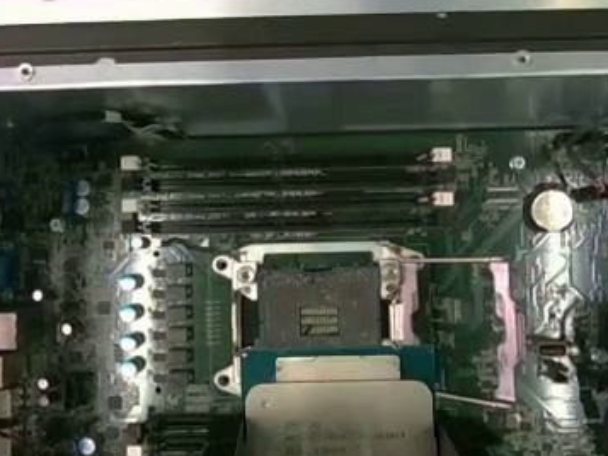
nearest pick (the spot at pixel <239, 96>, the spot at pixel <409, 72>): the spot at pixel <409, 72>
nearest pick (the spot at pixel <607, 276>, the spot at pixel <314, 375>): the spot at pixel <314, 375>
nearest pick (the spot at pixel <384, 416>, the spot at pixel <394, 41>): the spot at pixel <384, 416>
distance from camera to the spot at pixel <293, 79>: 18.4 cm
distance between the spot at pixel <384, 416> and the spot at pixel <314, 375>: 1.8 cm
